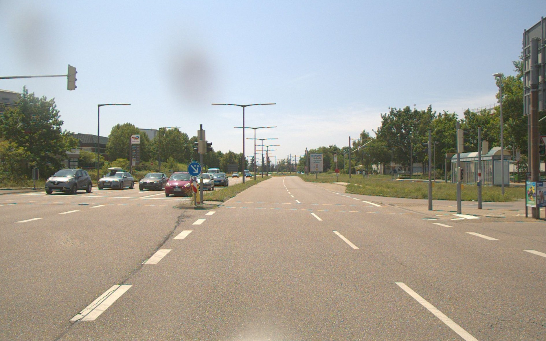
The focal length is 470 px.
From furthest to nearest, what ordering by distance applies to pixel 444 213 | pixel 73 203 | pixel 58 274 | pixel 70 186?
pixel 70 186 → pixel 73 203 → pixel 444 213 → pixel 58 274

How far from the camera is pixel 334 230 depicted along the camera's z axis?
12.6 m

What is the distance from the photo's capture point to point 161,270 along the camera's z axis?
7.38 metres

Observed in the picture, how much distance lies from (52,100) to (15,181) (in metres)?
12.7

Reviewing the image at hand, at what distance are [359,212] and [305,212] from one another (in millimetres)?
2353

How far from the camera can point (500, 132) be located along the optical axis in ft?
180

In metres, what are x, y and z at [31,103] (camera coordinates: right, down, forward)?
(-24.95, -6.58, 48.47)

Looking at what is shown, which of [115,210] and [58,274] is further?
[115,210]

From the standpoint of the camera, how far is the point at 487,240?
1092 centimetres

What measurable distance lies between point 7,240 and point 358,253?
7.55 m

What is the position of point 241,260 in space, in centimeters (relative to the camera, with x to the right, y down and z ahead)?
(-55, 150, 821)

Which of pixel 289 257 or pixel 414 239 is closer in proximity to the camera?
pixel 289 257

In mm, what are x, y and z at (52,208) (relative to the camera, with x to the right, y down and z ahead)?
(-9082, 1486, 19354)

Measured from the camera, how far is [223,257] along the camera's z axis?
27.9 ft

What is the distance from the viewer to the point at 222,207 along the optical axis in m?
20.7

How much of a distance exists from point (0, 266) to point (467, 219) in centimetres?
1431

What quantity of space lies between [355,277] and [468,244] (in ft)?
15.0

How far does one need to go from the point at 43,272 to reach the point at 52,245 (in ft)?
8.70

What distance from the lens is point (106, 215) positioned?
1642 cm

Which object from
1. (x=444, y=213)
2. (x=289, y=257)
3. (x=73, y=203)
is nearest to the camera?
(x=289, y=257)

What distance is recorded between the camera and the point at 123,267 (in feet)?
24.6

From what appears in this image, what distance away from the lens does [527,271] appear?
7.51 meters

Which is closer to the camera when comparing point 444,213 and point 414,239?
point 414,239
